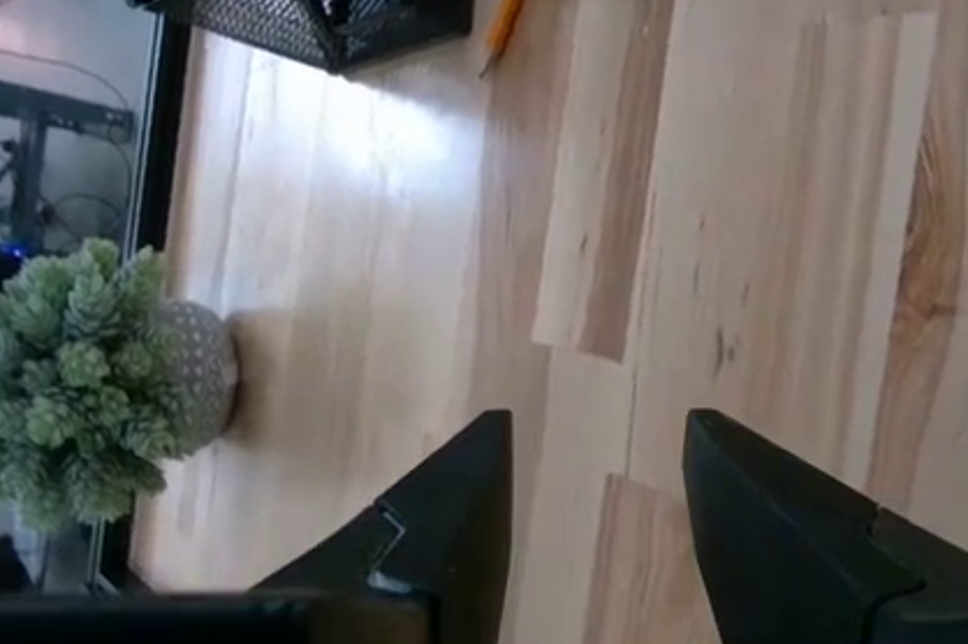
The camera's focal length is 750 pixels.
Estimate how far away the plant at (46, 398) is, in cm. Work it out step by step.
Actual span ≈ 12.9 cm
Edge pixels: (26, 265), (64, 519)
Span in pixels = √((64 - 26)² + (519 - 265)²) = 257 px
Depth = focal length · actual span / span in pixels = 750 · 12.9 / 257 = 37.6 cm
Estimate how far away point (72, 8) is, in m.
3.426
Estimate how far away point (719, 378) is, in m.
0.236
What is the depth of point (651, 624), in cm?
24.5
